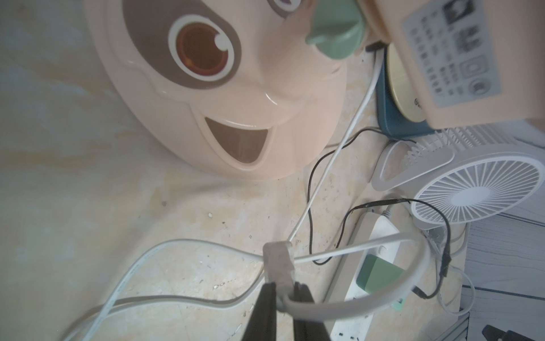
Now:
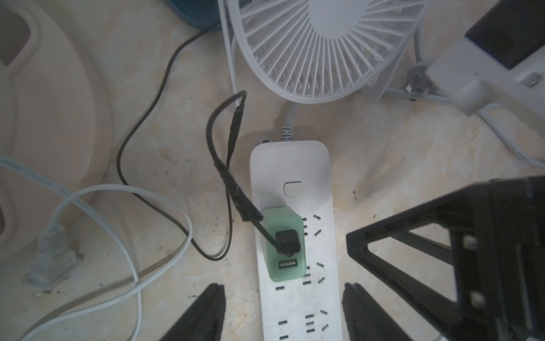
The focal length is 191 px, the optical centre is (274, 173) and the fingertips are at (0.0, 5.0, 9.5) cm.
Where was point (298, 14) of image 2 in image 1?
[453, 191]
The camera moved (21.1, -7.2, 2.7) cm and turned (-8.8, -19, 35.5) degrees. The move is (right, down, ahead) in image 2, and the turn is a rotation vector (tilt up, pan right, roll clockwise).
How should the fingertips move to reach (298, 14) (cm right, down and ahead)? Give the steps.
Same point in image 1: (453, 191)
Lens distortion: small
With the camera's turn undone = (453, 191) rotated by (8.8, 19, -35.5) degrees = (595, -37)
Shift in x = 595 - 298 = 297 px
Pixels from centre = 595 - 274 = 321 px
Depth = (focal length * move right - pixels from centre * move ahead) / shift = (191 * 21.1 - 321 * 2.7) / 297 = (4030.1 - 866.7) / 297 = 3163.4 / 297 = 10.7 cm
Right of the camera: about 1.3 cm
Down from the camera: about -8.4 cm
Offset = (right, down, depth) - fingertips = (1.3, -8.4, 10.7) - (0.0, 5.0, 9.5) = (1.3, -13.4, 1.2) cm
Would the fingertips close on that exact spot? no
